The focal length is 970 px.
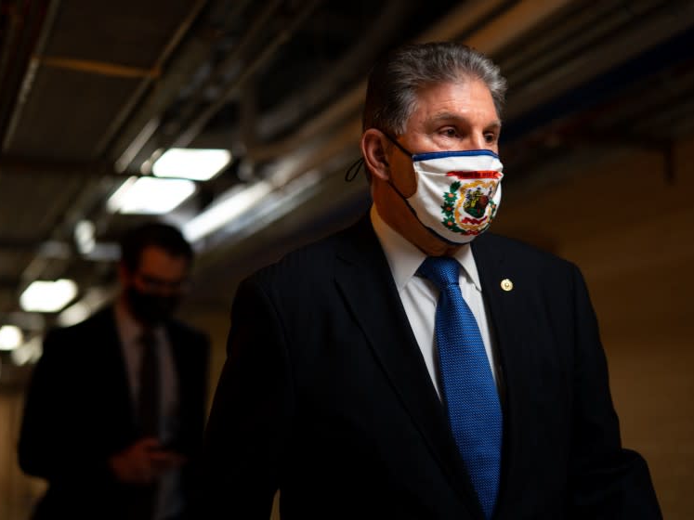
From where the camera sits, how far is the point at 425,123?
157 cm

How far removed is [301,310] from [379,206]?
0.26 m

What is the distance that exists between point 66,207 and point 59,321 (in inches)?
206

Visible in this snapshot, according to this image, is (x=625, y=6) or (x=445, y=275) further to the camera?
(x=625, y=6)

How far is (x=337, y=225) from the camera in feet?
16.7

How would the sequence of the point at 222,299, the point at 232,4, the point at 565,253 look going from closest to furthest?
the point at 232,4 < the point at 565,253 < the point at 222,299

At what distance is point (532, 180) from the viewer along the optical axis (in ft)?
15.7

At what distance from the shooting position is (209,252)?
6.20 m

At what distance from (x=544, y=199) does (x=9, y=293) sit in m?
4.82

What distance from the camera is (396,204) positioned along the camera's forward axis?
1628 mm

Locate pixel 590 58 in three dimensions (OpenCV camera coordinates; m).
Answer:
(0.75, -0.62, 3.01)

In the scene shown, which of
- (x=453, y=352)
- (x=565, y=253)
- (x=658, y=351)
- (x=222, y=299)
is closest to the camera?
(x=453, y=352)

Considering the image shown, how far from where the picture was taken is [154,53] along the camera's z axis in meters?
3.23

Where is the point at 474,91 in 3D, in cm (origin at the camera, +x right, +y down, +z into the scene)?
(20, -27, 156)

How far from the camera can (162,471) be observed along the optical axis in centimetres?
289

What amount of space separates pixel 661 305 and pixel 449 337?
2.73 metres

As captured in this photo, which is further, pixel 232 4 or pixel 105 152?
pixel 105 152

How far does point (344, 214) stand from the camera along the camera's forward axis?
4840 millimetres

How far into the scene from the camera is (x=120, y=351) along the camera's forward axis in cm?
308

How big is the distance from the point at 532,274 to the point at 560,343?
13 cm

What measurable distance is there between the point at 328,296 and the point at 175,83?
2165mm

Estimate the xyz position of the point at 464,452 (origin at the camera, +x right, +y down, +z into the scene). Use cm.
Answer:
(18, 29, 148)

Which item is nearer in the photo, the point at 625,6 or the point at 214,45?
the point at 625,6
